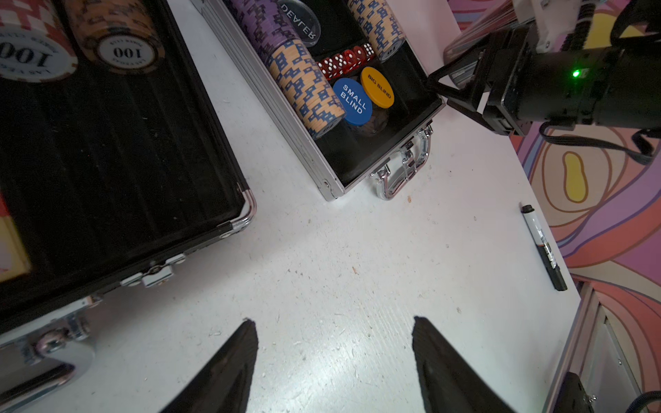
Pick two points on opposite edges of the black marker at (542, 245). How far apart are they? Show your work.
Real span ≈ 14.5 cm
Edge pixels: (525, 205), (562, 290)
Span in the image = √((562 − 525)² + (290 − 205)²) = 93 px
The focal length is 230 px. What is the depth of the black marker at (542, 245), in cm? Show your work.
Distance from the camera = focal length × real span ÷ span in the image = 230 × 14.5 ÷ 93 = 35.9 cm
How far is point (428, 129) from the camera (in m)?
0.27
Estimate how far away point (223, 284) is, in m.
0.16
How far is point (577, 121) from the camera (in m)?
0.21
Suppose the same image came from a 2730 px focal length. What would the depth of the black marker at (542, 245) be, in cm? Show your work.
Distance from the camera = focal length × real span ÷ span in the image = 2730 × 14.5 ÷ 93 = 425.6 cm
